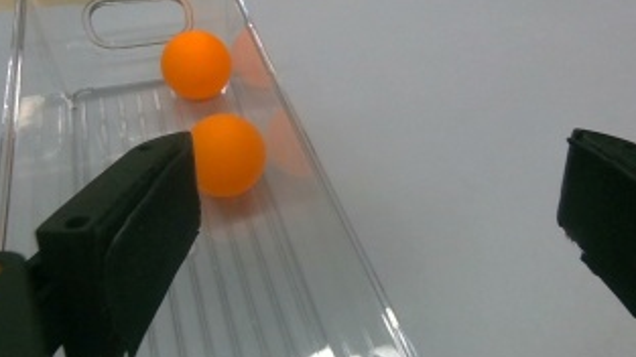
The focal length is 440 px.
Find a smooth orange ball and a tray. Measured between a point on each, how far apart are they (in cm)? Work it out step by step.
Smooth orange ball: pixel (196, 55), depth ≈ 24.6 cm
Tray: pixel (277, 303), depth ≈ 19.4 cm
Difference across the image ≈ 12.9 cm
Depth difference = 24.6 − 19.4 = 5.2 cm
Total distance = √(difference across the image² + depth difference²) = √(12.9² + 5.2²) = 13.9 cm
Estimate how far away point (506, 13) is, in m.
0.40
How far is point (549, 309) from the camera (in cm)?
20.8
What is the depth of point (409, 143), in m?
0.27
